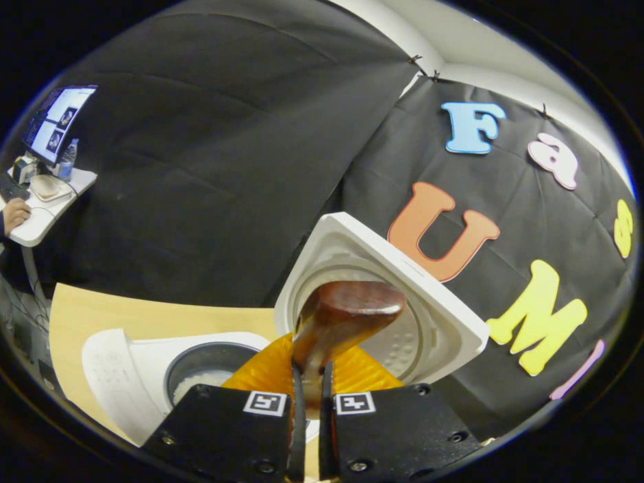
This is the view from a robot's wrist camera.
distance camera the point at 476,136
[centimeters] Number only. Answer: 57
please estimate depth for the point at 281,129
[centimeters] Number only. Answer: 71
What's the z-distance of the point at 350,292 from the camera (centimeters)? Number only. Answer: 7
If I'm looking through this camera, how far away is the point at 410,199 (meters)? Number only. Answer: 0.70
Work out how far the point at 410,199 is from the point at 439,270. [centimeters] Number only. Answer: 28
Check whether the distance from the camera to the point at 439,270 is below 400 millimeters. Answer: Nope.
